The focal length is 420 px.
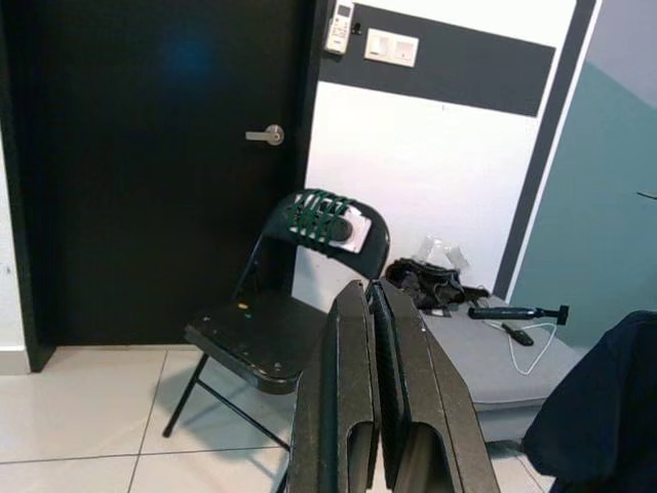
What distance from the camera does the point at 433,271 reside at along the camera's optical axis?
1.324m

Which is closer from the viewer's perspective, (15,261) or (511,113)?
(15,261)

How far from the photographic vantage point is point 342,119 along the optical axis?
124.5 cm

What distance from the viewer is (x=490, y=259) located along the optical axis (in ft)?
4.890

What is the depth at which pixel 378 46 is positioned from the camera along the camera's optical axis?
3.934 feet

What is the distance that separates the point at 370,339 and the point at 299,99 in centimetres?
125.5

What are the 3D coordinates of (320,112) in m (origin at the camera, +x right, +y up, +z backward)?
(-0.030, 0.370, -1.228)

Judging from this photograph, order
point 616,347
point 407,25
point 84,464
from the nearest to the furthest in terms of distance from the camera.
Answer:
point 616,347 → point 84,464 → point 407,25

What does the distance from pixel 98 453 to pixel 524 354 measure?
1151 millimetres

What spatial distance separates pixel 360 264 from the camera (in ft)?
3.464

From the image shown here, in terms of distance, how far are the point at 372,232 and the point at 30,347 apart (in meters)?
1.072

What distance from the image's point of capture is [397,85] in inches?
48.96

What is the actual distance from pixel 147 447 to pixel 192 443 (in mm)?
114

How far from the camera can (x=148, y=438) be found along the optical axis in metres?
1.107

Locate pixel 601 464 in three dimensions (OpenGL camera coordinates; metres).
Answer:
(0.339, -0.287, -0.516)

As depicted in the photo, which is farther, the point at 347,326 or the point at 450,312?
the point at 450,312

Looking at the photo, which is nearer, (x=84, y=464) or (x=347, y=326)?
(x=347, y=326)

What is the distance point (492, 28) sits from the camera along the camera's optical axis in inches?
49.03

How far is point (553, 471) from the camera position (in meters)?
0.565

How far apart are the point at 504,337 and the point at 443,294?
0.210 metres

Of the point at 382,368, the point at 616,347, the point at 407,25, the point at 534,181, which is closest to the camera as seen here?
the point at 382,368

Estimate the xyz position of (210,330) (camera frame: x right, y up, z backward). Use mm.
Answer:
(-291, -226, -997)

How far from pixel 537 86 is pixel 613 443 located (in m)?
1.149
